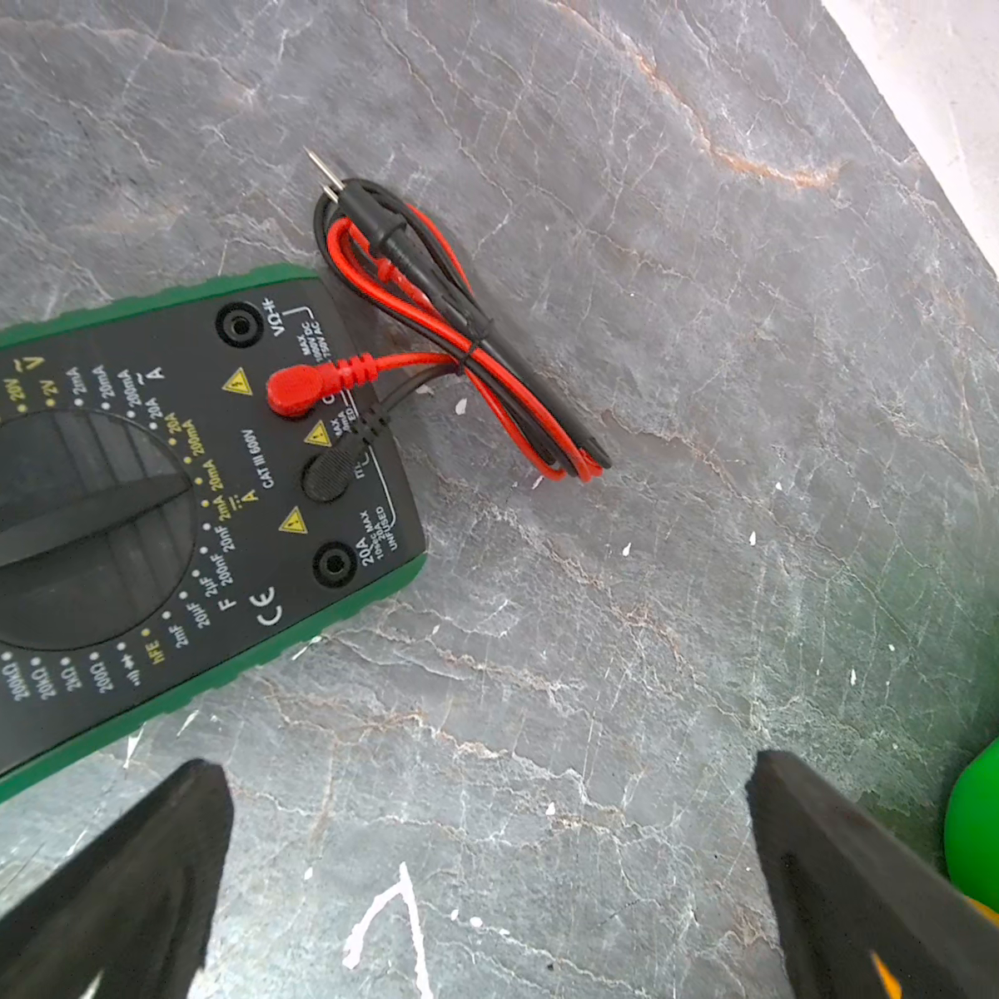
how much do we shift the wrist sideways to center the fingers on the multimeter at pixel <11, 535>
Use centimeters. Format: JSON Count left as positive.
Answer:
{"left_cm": 8.9}
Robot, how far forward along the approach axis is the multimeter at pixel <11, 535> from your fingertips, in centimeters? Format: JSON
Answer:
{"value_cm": 2.6}
